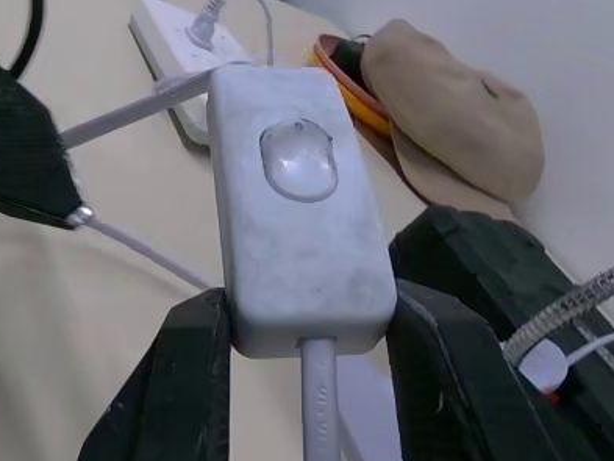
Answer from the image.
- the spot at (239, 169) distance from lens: 3.9 inches
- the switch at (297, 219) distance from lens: 3.8 inches
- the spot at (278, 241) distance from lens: 3.7 inches
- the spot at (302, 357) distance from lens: 3.6 inches
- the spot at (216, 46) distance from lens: 17.5 inches
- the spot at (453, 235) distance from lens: 14.0 inches
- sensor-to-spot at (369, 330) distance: 3.6 inches
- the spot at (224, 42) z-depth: 17.8 inches
